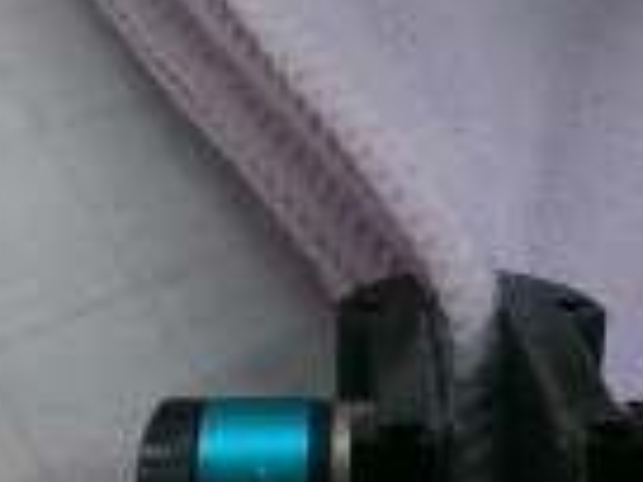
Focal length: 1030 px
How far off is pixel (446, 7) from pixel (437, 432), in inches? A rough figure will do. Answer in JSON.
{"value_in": 4}
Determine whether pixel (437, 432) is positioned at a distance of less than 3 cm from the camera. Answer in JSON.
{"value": false}
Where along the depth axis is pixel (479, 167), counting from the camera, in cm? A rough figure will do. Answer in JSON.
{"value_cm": 13}
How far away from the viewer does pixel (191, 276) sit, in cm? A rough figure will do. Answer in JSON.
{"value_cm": 12}
